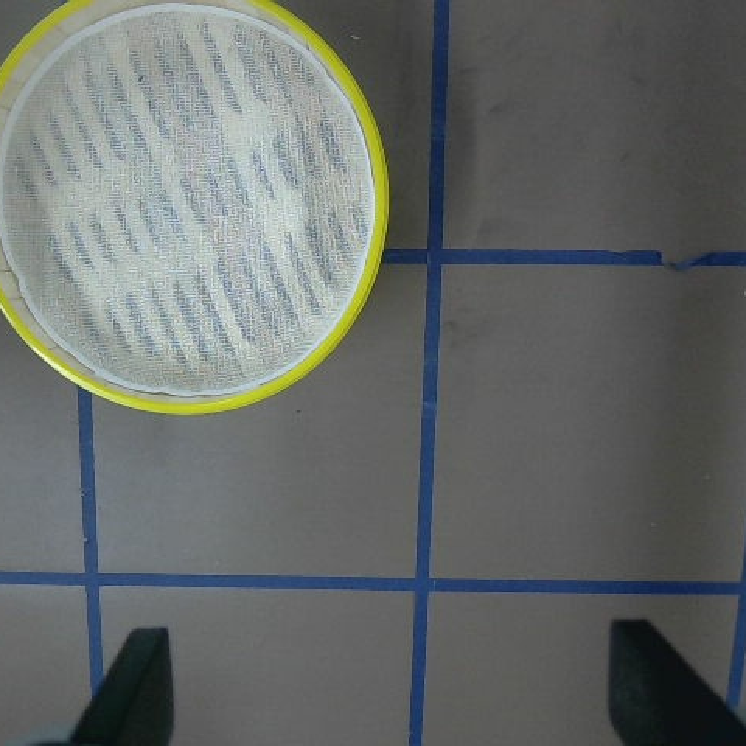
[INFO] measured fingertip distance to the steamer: 304 millimetres
